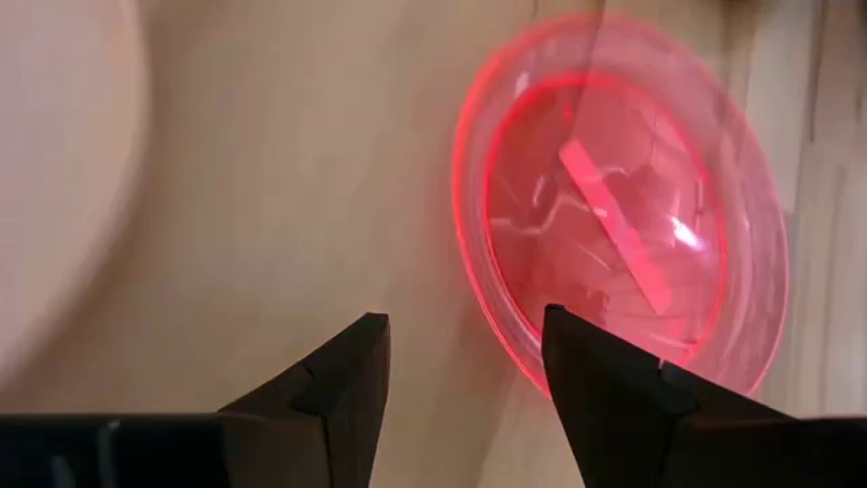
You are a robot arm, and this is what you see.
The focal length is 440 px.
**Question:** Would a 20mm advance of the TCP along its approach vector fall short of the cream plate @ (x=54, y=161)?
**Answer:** No.

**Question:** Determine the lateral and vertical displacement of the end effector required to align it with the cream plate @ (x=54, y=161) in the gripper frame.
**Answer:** Left 100mm; up 38mm.

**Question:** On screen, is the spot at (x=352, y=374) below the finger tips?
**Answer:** Yes.

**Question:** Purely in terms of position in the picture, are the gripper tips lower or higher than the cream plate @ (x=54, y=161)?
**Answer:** Lower.

